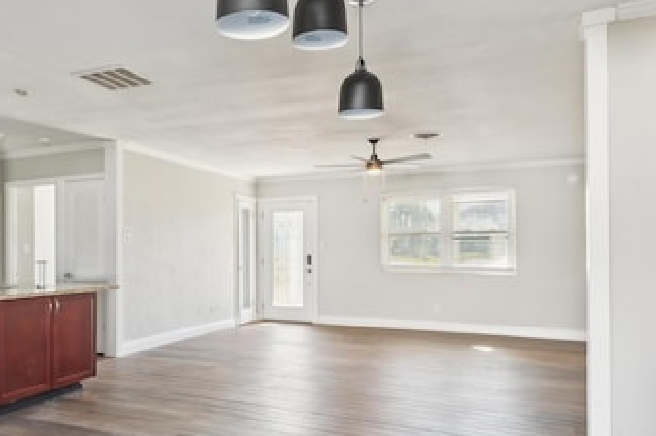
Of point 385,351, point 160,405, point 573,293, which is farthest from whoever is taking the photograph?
point 573,293

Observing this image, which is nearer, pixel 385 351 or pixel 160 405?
pixel 160 405

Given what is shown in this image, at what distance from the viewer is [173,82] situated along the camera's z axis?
174 inches

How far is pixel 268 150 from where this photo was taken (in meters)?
7.38

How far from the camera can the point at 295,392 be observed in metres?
4.98

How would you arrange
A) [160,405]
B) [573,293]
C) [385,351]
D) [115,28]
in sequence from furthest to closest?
[573,293]
[385,351]
[160,405]
[115,28]

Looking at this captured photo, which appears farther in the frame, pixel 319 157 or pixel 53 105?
pixel 319 157

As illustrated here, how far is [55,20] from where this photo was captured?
10.4 feet

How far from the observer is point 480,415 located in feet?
14.8

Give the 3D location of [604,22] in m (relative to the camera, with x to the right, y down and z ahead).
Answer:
(1.43, -1.03, 3.52)

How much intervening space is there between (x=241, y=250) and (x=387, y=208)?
244cm

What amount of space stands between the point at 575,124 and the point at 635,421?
3.84 m

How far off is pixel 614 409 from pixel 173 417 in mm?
2771

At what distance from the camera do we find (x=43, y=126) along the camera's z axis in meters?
5.74

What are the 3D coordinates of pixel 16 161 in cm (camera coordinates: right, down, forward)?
(-404, -75, 701)

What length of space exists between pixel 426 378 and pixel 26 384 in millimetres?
3620

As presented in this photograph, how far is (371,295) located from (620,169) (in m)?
6.20

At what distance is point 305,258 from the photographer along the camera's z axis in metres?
9.87

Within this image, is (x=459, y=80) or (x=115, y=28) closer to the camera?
(x=115, y=28)

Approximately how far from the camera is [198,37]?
355 cm

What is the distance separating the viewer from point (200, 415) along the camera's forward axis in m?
4.13

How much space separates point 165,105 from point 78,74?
104 centimetres

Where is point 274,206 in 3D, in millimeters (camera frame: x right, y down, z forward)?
(-971, -185, 10022)
